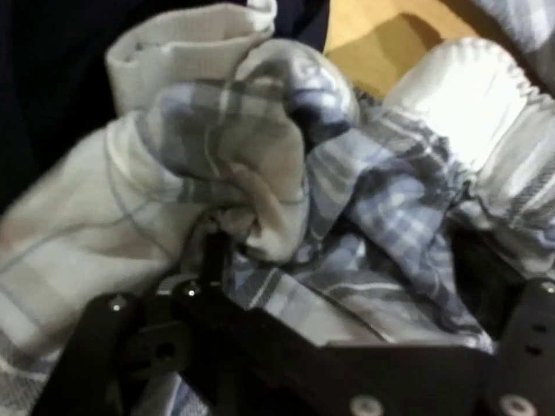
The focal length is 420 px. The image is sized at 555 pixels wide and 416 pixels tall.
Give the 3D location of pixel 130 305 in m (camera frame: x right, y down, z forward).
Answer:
(-0.037, 0.025, 0.106)

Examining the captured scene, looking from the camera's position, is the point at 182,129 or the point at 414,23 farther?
the point at 414,23

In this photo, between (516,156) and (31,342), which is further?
(516,156)

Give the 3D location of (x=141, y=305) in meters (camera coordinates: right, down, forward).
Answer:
(-0.036, 0.026, 0.111)

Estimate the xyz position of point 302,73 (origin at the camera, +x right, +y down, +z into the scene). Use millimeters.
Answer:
(8, -45, 141)

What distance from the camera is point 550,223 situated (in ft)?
0.438

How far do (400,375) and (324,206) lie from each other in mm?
64

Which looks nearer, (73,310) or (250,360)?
(250,360)

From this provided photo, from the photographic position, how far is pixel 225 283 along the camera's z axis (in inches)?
5.17

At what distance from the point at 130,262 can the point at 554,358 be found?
0.367 feet

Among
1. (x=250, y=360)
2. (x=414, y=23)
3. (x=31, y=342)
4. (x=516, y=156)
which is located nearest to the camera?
(x=250, y=360)

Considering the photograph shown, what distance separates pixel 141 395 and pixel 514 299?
110mm

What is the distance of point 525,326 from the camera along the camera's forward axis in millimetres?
95

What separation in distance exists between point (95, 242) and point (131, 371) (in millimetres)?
44

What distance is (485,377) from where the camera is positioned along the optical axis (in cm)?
8.3

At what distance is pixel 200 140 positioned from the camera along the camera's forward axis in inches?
5.55

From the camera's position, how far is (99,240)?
0.133 meters

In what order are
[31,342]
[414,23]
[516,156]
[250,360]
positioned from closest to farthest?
[250,360] → [31,342] → [516,156] → [414,23]

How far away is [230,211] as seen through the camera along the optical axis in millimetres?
141

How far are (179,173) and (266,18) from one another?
0.202 ft

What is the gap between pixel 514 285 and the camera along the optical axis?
0.128 metres

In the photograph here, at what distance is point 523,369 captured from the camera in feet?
0.260
